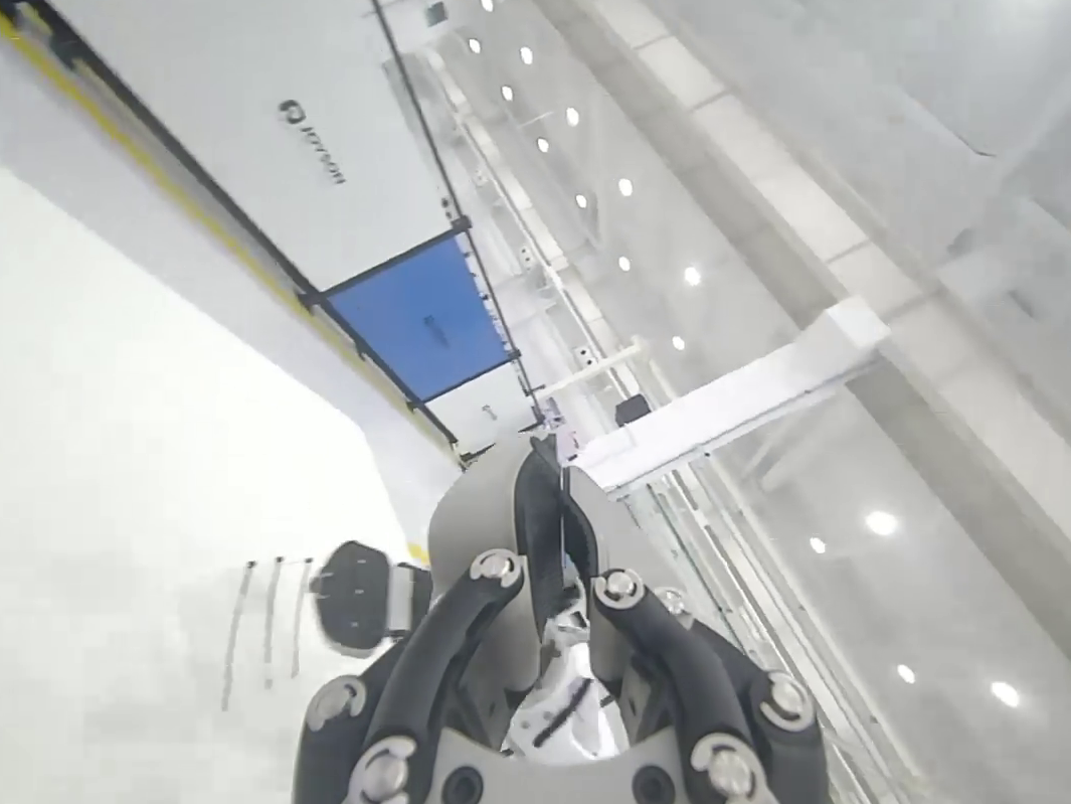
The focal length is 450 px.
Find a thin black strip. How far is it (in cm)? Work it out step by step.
Pixel: (461, 225)
Endpoints: (326, 297), (469, 220)
Span in pixels = √((469 − 326)² + (297 − 220)²) = 162 px
Physical span ≈ 94.9 cm
Depth = focal length × physical span / span in pixels = 450 × 94.9 / 162 = 263.6 cm
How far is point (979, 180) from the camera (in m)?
2.29
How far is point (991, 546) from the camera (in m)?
2.91
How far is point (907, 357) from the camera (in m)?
2.67
